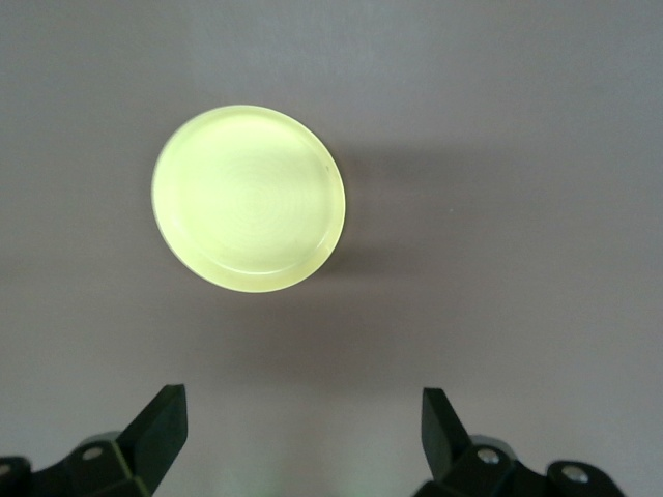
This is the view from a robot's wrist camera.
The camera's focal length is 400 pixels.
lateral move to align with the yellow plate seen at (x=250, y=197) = 7.0 centimeters to the left.
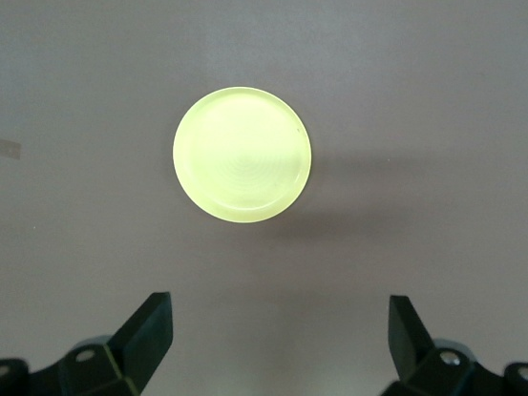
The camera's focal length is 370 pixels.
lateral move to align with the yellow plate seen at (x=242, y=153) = 7.5 centimeters to the left.
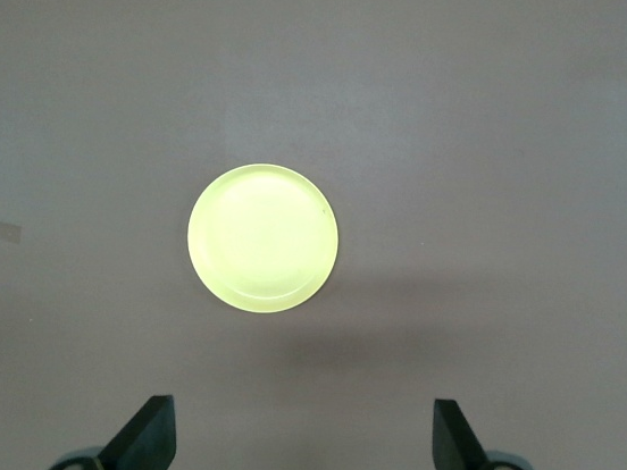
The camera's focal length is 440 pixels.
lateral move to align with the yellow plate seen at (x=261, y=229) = 8.0 centimeters to the left.
